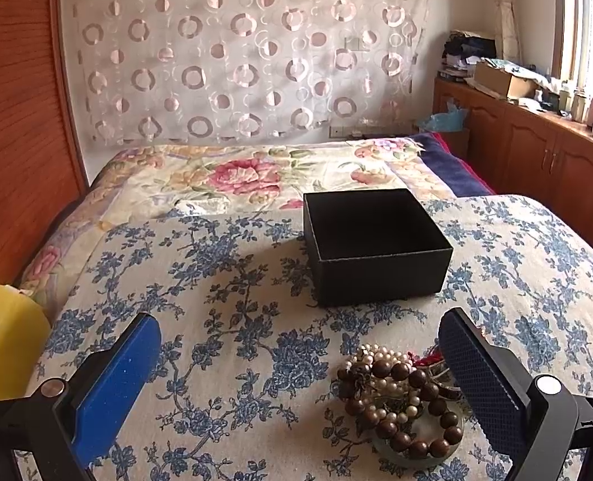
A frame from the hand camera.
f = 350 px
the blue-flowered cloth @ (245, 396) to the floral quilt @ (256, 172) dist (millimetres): 1113
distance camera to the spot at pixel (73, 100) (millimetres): 1796
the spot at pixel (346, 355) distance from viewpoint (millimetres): 278
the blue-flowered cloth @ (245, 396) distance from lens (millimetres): 246
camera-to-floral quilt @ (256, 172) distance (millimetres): 1287
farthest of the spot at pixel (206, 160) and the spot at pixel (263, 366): spot at pixel (206, 160)
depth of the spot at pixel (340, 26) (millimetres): 1828
